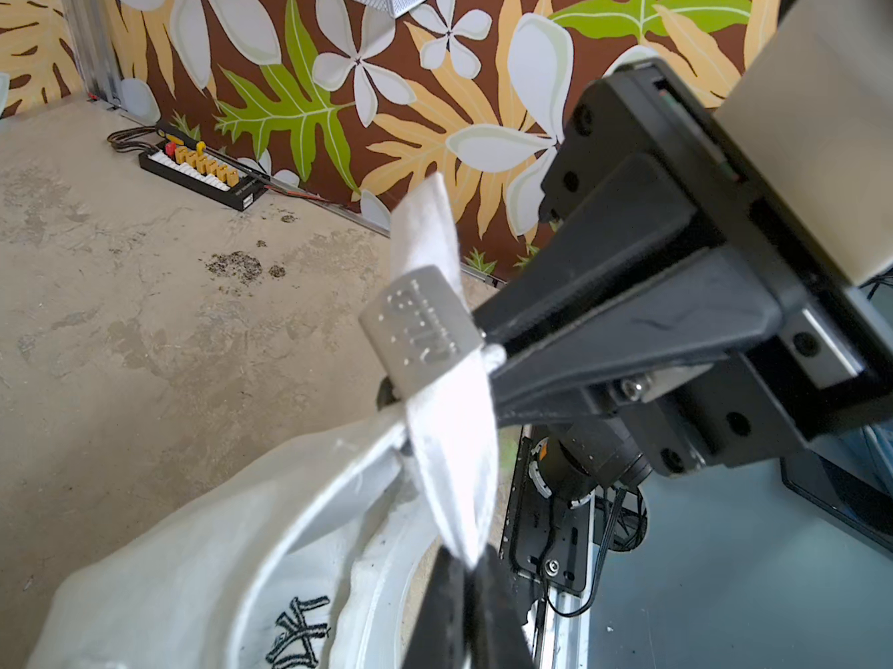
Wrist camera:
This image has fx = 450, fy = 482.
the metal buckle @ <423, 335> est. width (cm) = 2.0
